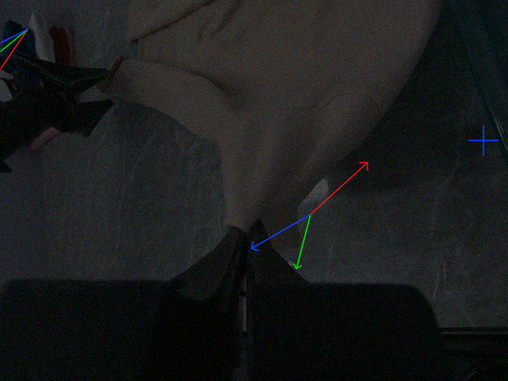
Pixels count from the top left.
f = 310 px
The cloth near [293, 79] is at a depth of 33.3cm.
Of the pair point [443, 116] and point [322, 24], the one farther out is point [322, 24].
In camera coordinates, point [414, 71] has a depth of 28.7cm.
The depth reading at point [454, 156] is 26.5cm.
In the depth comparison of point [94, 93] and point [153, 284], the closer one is point [153, 284].
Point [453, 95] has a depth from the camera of 26.7cm.
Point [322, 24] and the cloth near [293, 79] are 6.4cm apart.
